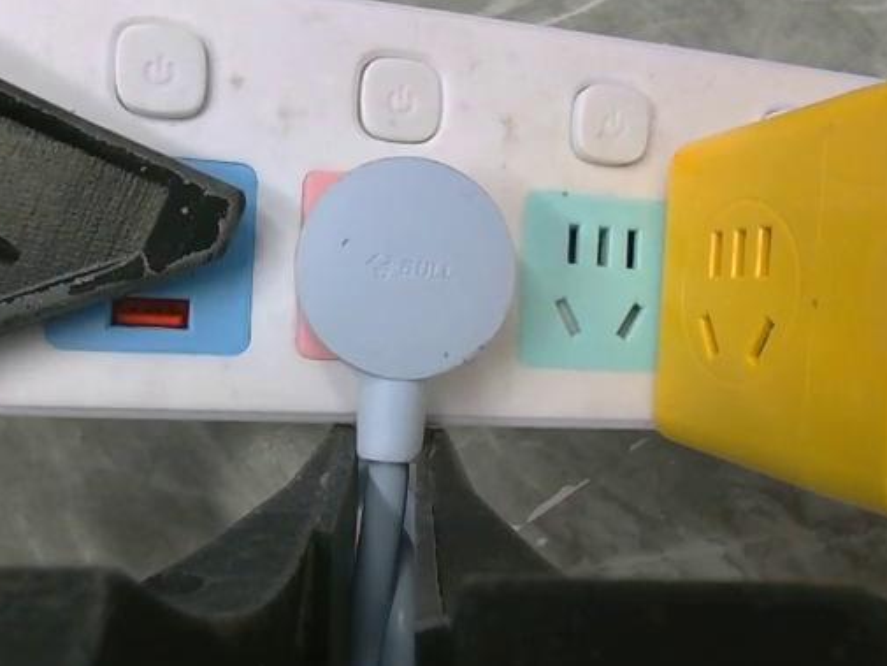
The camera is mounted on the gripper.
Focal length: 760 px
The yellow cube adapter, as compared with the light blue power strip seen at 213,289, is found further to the right in the image.
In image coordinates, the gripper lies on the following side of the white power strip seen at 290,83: right.
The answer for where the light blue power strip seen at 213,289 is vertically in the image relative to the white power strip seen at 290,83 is down.
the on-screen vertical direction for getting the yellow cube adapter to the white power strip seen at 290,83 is up
